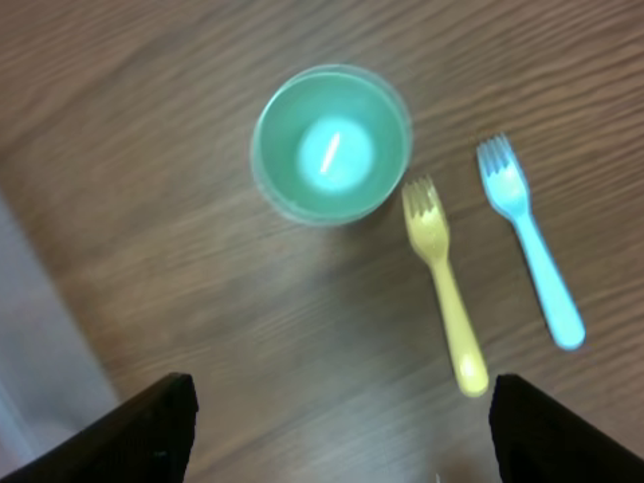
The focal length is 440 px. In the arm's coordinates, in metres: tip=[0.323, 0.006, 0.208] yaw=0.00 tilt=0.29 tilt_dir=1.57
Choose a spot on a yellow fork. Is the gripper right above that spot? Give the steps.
Yellow fork: pixel (424, 212)
Where the gripper would land: (336, 245)
Offset right in the picture ≈ 0.060 m
Offset up in the picture ≈ 0.024 m
Picture right, in the arm's axes = (cos(yaw), sin(yaw)) = (cos(0.00), sin(0.00)) = (1.000, 0.000)
Picture up, in the arm's axes = (-sin(yaw), cos(yaw)) = (0.000, 1.000)
Move = offset right * picture right + offset up * picture up = 0.060 * (1.000, 0.000) + 0.024 * (0.000, 1.000) = (0.060, 0.024) m
Goal = tip + move = (0.323, 0.006) + (0.060, 0.024) = (0.383, 0.030) m
Distance to move = sqrt(0.060^2 + 0.024^2) = 0.065 m
Lined up (within 0.02 m)? 0.065 >= 0.02, so no
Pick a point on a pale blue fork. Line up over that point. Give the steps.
Pale blue fork: pixel (505, 183)
Where the gripper would land: (336, 245)
Offset right in the picture ≈ 0.112 m
Offset up in the picture ≈ 0.045 m
Picture right, in the arm's axes = (cos(yaw), sin(yaw)) = (cos(0.00), sin(0.00)) = (1.000, 0.000)
Picture up, in the arm's axes = (-sin(yaw), cos(yaw)) = (0.000, 1.000)
Move = offset right * picture right + offset up * picture up = 0.112 * (1.000, 0.000) + 0.045 * (0.000, 1.000) = (0.112, 0.045) m
Goal = tip + move = (0.323, 0.006) + (0.112, 0.045) = (0.435, 0.051) m
Distance to move = sqrt(0.112^2 + 0.045^2) = 0.121 m
Lined up before the move (within 0.02 m)? 0.121 >= 0.02, so no
